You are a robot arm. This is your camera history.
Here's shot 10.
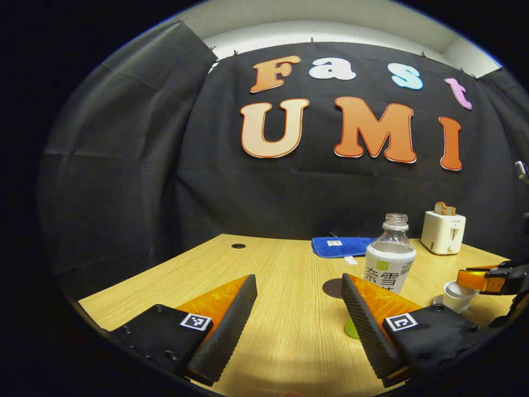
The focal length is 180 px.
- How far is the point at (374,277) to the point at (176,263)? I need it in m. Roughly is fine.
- 0.48 m.
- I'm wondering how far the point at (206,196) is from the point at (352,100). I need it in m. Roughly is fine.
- 0.77 m.
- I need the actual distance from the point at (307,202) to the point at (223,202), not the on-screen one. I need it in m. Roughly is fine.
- 0.35 m.
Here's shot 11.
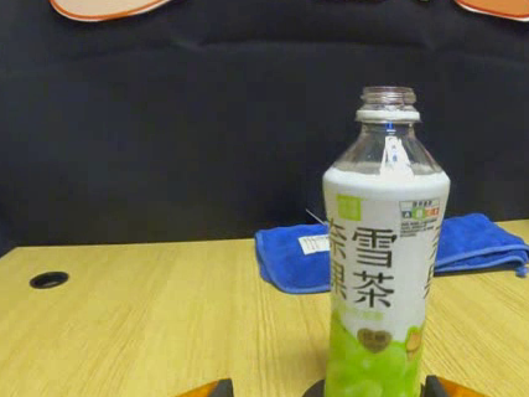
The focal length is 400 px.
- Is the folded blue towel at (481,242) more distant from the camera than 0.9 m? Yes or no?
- No.
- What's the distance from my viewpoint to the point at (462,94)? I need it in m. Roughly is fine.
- 0.51 m.
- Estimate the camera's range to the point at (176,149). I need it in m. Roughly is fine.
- 0.54 m.
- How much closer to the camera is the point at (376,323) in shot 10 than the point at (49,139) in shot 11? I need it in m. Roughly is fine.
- 0.46 m.
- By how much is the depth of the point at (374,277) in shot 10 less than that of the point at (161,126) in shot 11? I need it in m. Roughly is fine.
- 0.38 m.
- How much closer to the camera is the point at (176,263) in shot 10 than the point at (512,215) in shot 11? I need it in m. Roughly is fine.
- 0.15 m.
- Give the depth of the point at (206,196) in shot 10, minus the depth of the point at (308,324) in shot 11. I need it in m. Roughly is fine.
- 0.40 m.
